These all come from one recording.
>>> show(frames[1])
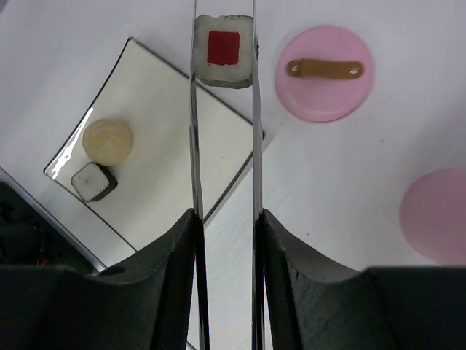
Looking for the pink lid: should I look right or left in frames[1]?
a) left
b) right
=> b)
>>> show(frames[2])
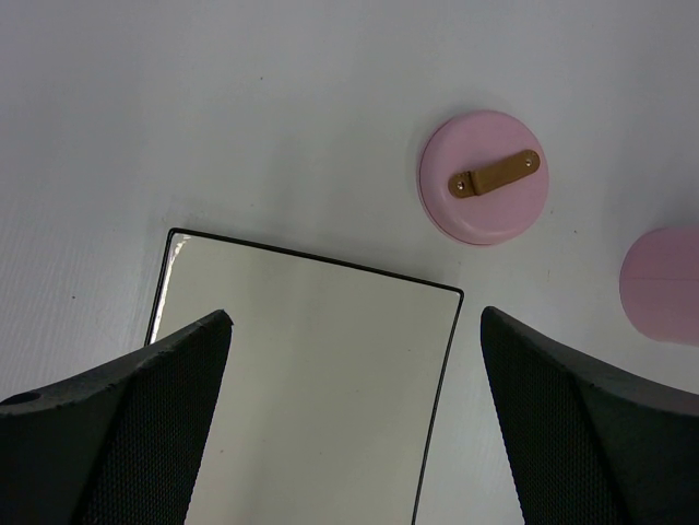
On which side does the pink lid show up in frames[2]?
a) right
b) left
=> a)
